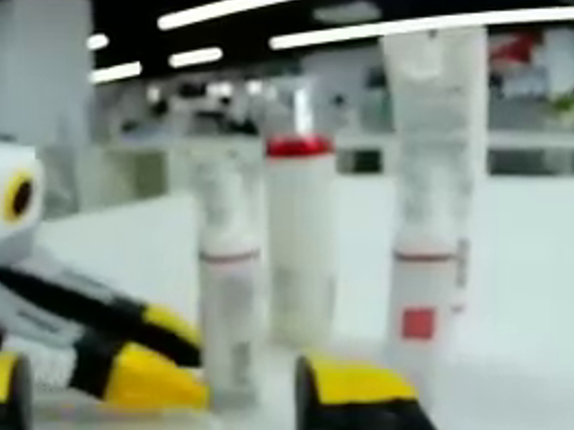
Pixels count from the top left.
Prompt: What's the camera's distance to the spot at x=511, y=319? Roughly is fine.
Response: about 31 centimetres

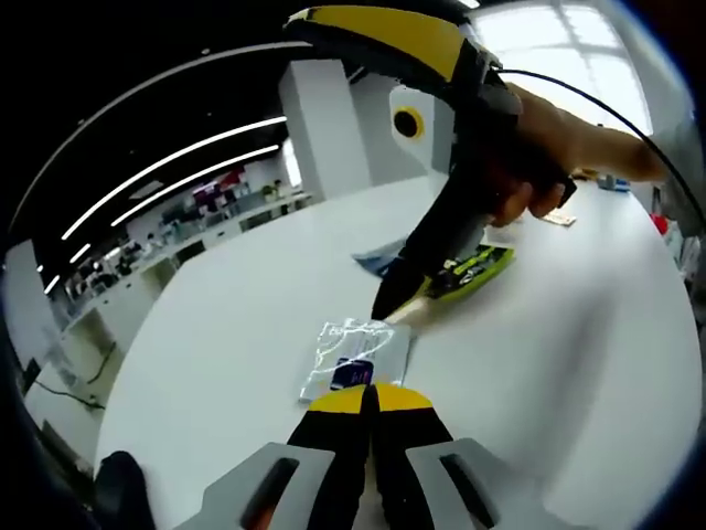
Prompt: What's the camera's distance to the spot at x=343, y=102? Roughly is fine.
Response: about 238 centimetres

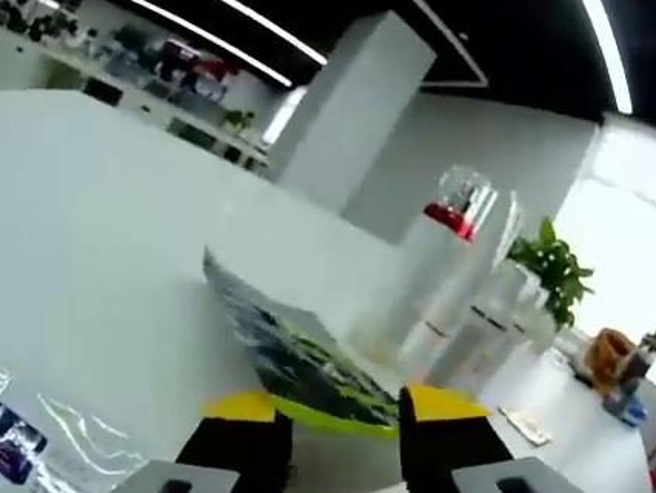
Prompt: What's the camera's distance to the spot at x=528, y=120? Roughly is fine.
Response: about 248 centimetres

